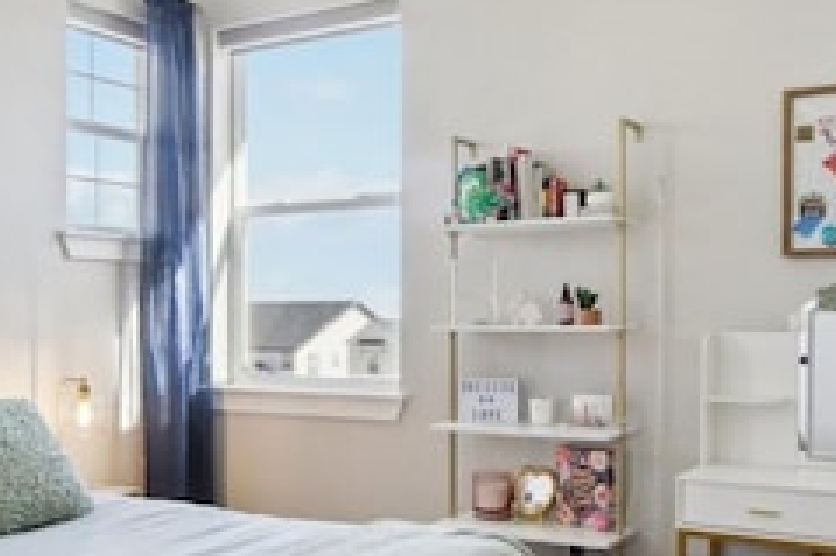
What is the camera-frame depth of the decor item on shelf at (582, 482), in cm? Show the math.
Edges: (585, 444), (586, 529)
Actual size parallel to the image plane: about 28.8 cm
Size in pixels = sqrt((586 - 585)^2 + (529 - 444)^2) = 85 px
Focal length: about 1070 px
Depth = focal length * actual size / size in pixels = 1070 * 28.8 / 85 = 362.5 cm
